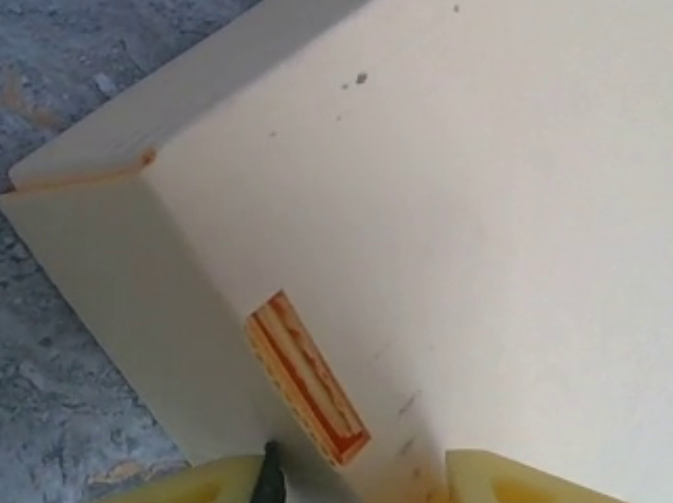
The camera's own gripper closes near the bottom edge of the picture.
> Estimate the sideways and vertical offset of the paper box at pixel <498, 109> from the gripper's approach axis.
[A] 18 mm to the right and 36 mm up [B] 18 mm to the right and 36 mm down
[A] 18 mm to the right and 36 mm up
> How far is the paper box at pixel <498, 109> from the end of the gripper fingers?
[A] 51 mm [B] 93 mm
[A] 51 mm
